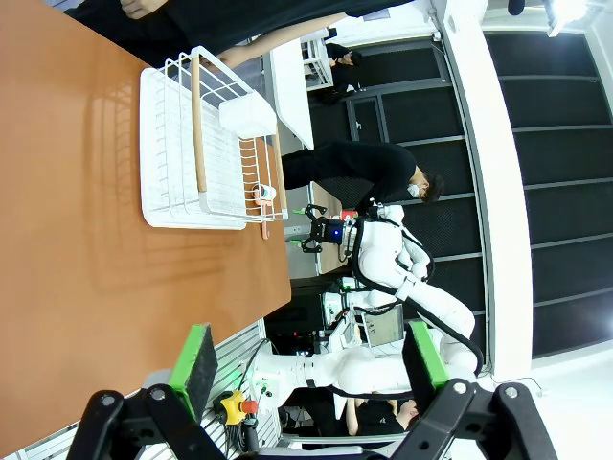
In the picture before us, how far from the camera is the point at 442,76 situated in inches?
147.46

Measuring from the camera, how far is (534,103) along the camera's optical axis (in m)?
3.297

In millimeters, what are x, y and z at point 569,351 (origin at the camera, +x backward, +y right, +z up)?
(-3319, 3332, -1469)

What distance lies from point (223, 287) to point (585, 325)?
4587mm

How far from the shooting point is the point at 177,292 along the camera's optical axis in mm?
625

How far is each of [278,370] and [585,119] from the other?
14.741 ft

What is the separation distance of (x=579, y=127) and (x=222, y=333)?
4521 mm

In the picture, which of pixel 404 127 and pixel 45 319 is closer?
pixel 45 319

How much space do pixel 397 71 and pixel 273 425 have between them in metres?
4.071

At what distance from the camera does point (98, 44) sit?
1.458 feet

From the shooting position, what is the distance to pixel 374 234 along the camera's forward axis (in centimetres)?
96.0

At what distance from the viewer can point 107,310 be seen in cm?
44.3

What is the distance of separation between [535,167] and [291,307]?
3.240 metres

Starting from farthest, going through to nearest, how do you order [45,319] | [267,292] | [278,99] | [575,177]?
[575,177] → [278,99] → [267,292] → [45,319]

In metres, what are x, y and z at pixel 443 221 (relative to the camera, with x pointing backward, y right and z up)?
(-3.833, 1.604, 0.155)

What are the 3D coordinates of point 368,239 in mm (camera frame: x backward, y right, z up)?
(-963, 174, -11)

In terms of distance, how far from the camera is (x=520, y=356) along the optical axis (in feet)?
11.242

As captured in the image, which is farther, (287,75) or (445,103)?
(445,103)

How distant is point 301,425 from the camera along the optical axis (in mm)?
2495

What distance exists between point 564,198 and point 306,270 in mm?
3243

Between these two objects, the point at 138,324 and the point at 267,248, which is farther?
the point at 267,248

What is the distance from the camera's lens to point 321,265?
2.300 m

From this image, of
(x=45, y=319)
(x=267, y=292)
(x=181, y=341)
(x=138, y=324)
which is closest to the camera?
(x=45, y=319)
